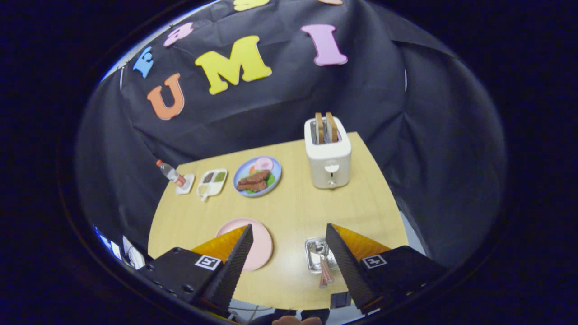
Prompt: Who's closer to the camera, the plate near <260, 243> or the holder near <316, 255>?
Response: Should be the holder.

Prompt: Range to the bench near <293, 203> (mm)?
Response: 457 mm from the camera.

Prompt: What's the camera depth reading for the surface at <198, 137> (mm)?
Response: 732 mm, roughly.

Prompt: Which one is closer to the lens, the surface at <204, 146> or the surface at <391, 215>, in this image?
Response: The nearer one is the surface at <391, 215>.

Prompt: Verify: the surface at <275, 169> has smaller depth from the camera than the surface at <235, 127>. (yes/no)
Response: Yes

